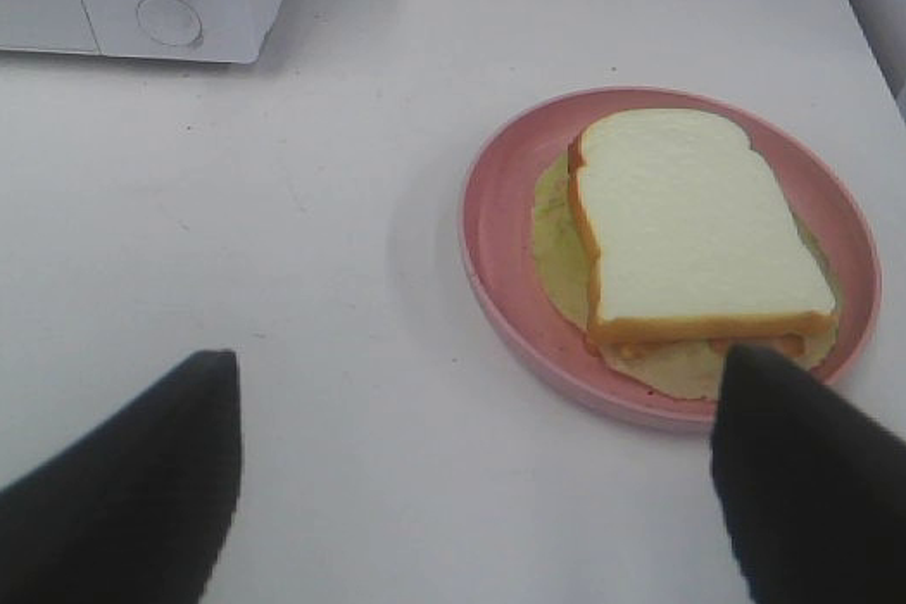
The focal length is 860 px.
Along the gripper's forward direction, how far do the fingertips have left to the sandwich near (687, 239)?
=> About 10.7 in.
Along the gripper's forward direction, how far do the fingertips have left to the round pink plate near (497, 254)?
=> About 11.8 in.
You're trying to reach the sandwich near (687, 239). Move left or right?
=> Right.
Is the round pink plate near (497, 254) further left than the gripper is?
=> No.
